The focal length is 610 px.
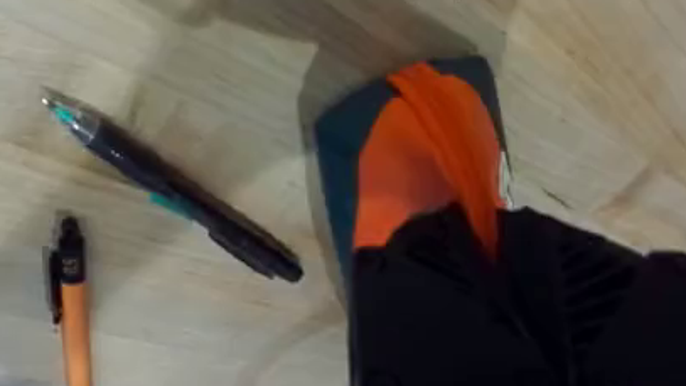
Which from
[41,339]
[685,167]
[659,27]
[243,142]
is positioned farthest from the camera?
[685,167]

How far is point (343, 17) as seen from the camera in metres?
0.221

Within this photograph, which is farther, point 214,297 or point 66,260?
point 214,297

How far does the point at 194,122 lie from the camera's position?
23.4 cm

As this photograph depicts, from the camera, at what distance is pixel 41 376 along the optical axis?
313 millimetres

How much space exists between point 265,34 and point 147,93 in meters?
0.047

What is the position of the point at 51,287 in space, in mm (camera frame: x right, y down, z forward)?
(-125, 41, 265)

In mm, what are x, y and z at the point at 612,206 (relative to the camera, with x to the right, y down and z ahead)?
(155, 8, 355)

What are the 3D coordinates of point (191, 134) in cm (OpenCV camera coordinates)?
(-5.9, -2.3, 23.7)

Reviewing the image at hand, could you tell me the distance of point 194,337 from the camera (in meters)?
0.328

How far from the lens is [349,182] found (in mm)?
227

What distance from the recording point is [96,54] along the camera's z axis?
0.669 feet

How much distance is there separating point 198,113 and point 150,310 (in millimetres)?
120

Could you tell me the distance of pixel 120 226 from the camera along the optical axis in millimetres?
259

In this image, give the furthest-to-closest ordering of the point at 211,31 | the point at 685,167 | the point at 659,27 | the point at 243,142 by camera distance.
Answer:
the point at 685,167
the point at 659,27
the point at 243,142
the point at 211,31

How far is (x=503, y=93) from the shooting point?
0.269 m

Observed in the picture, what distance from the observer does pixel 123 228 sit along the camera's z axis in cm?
26.0

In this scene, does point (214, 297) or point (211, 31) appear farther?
point (214, 297)

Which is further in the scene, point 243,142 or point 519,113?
point 519,113

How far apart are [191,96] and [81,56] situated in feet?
0.130

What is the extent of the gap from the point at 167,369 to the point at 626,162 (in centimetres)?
27.3

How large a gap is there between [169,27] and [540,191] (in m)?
0.210

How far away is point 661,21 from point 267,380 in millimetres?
288
